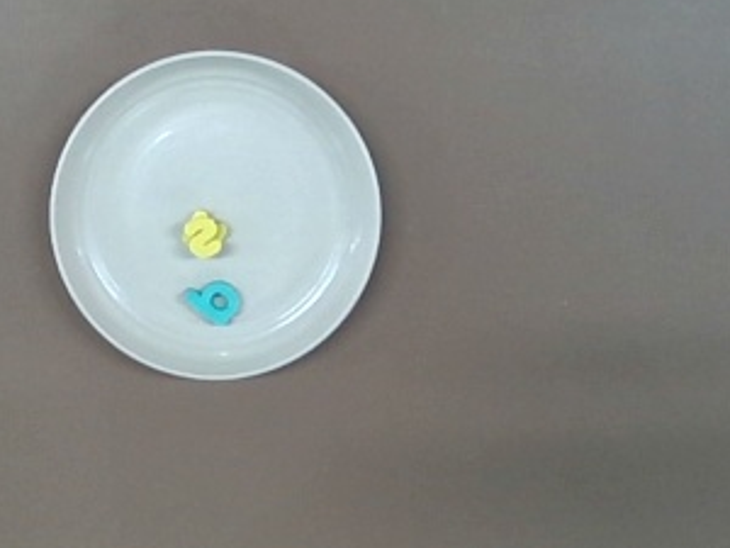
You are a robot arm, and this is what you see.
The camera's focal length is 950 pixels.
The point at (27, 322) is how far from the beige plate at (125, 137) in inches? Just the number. 5.3
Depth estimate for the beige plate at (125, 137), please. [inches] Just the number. 21.9
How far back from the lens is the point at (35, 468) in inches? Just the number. 23.3
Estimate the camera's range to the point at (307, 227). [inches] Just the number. 22.9
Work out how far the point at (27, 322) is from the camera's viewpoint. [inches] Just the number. 22.6
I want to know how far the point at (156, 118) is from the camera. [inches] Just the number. 21.9
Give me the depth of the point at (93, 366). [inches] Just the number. 23.0
